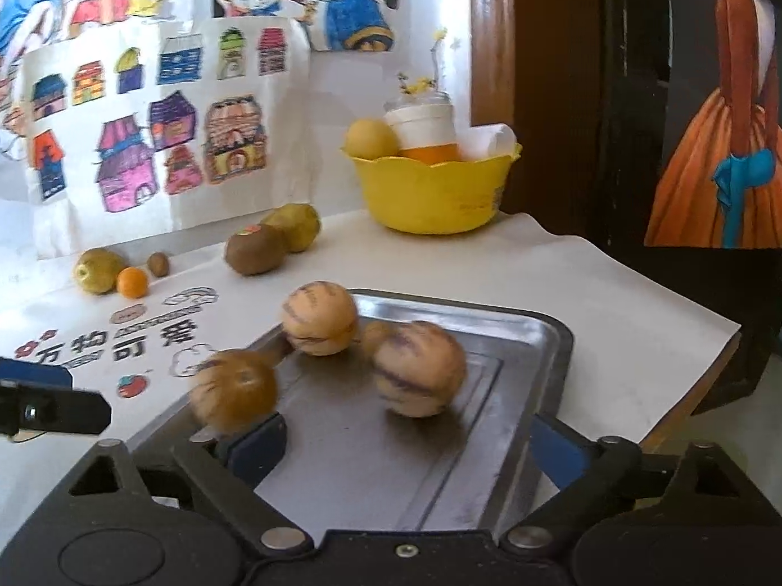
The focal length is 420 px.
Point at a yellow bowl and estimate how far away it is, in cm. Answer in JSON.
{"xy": [410, 196], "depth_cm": 43.6}
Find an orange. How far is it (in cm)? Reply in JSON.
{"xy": [132, 285], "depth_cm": 36.0}
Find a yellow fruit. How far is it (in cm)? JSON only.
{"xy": [369, 137], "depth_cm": 41.9}
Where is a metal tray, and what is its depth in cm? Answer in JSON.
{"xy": [357, 467], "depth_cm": 20.0}
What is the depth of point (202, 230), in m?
0.473
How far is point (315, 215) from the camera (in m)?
0.451
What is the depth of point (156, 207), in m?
0.423
